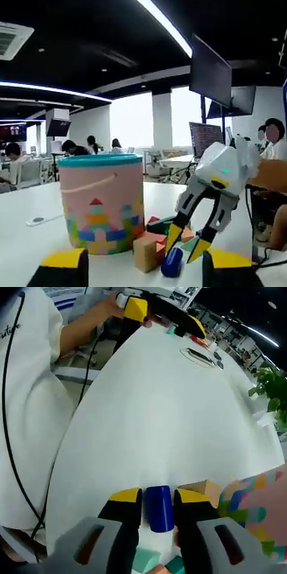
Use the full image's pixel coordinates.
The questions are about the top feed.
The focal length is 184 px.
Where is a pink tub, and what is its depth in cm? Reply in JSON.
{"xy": [102, 202], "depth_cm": 34.4}
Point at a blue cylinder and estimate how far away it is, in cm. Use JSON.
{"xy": [173, 262], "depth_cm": 28.3}
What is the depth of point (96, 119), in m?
6.023
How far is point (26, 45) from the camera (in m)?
2.091
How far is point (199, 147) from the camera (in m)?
1.069
